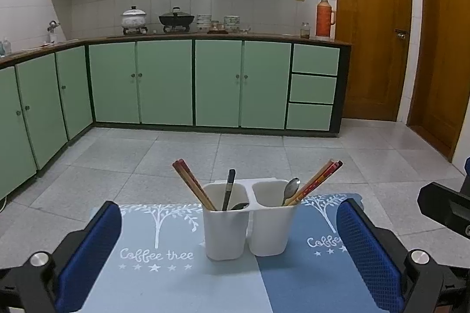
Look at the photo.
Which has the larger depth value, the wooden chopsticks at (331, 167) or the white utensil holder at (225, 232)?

The white utensil holder.

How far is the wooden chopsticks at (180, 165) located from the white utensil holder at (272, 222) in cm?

17.5 centimeters.

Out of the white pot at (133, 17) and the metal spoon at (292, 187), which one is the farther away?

The white pot.

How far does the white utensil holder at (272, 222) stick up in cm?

12.0 centimeters.

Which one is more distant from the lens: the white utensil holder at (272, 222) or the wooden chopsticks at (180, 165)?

The white utensil holder.

